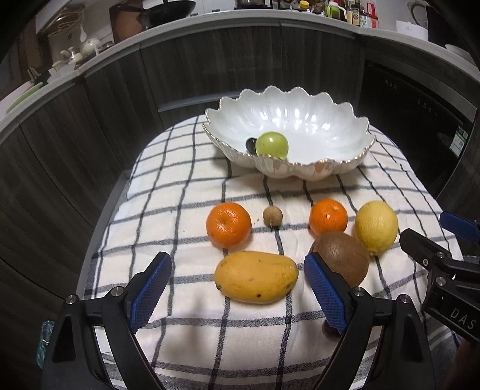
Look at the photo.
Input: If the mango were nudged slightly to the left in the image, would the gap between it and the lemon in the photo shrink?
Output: No
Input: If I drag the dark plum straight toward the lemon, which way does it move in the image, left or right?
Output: Right
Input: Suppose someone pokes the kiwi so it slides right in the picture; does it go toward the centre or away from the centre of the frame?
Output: Away from the centre
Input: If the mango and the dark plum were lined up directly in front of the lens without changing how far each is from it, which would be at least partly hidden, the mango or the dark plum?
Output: The dark plum
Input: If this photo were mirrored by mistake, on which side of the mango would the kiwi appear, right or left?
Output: Left
